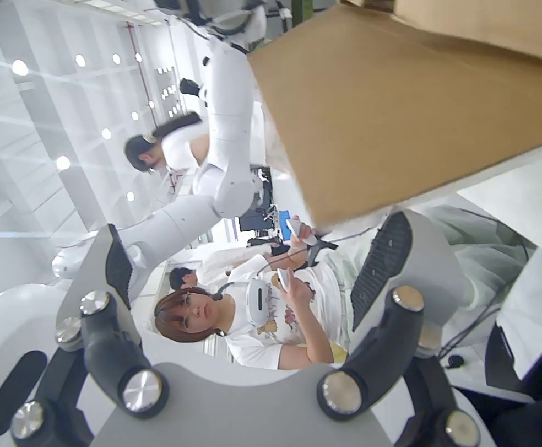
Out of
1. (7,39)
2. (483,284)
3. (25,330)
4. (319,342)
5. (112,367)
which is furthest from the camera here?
(7,39)

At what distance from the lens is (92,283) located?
0.279 ft

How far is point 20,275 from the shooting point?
4.08 metres

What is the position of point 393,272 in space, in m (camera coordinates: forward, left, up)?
(0.084, -0.038, -0.015)

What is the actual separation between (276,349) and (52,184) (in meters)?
5.75

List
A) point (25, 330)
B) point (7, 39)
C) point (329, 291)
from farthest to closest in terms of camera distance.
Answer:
point (7, 39)
point (329, 291)
point (25, 330)

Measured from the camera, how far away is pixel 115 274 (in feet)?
0.31

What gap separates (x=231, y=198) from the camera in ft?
1.67

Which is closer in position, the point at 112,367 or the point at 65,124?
the point at 112,367

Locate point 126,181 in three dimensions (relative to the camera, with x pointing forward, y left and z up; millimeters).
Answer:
(6111, 3534, 1019)

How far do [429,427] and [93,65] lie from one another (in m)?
7.29

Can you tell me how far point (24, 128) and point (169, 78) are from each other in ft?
11.61

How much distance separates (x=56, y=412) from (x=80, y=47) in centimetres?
709.7

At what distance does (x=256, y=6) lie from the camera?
10.25 inches

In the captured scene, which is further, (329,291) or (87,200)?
(87,200)

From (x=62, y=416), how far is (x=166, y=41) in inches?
312.14

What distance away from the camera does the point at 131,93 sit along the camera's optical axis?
6.09m

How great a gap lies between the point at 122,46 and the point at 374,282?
26.319 feet

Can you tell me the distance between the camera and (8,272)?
388.7 cm

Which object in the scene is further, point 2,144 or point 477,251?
point 2,144

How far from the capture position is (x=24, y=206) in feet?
13.68

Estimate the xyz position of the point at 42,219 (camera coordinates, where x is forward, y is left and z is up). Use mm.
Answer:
(4484, 4246, 66)

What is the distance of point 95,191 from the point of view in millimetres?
5277
